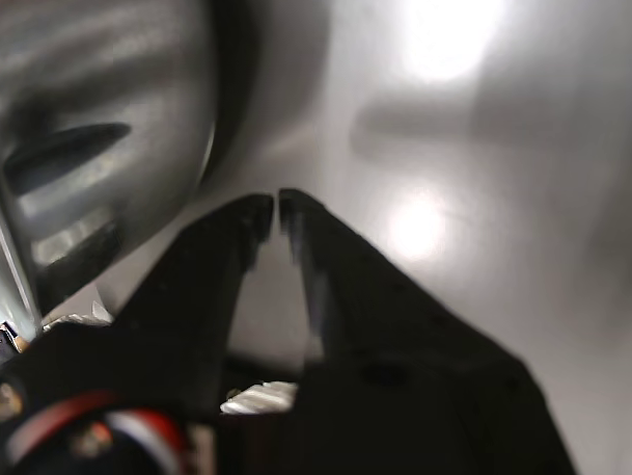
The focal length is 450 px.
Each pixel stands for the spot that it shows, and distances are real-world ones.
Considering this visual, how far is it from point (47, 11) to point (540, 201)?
144 millimetres

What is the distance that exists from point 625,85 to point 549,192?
4.2 cm

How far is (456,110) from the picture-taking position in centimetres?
12.1

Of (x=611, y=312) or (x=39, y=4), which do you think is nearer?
(x=39, y=4)

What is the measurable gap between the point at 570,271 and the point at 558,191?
28mm

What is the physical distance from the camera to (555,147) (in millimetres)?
108

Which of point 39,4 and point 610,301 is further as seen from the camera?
point 610,301

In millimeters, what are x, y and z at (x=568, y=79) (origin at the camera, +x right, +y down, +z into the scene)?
(67, -42, 96)

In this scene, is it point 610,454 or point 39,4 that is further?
point 610,454

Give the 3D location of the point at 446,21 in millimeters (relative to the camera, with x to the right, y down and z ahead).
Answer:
(37, -60, 107)

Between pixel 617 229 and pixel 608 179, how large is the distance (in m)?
0.02

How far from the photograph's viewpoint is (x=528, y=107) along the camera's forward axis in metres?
0.11

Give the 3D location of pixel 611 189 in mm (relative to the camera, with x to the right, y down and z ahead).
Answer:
(85, -14, 103)

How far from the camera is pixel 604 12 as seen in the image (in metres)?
0.08

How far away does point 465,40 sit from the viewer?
10.8cm

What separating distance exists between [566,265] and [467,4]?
0.275 ft

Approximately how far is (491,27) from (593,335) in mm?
105

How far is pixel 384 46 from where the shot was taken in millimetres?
122

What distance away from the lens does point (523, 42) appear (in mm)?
99

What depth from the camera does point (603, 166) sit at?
0.10 meters

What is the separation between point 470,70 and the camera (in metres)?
0.11
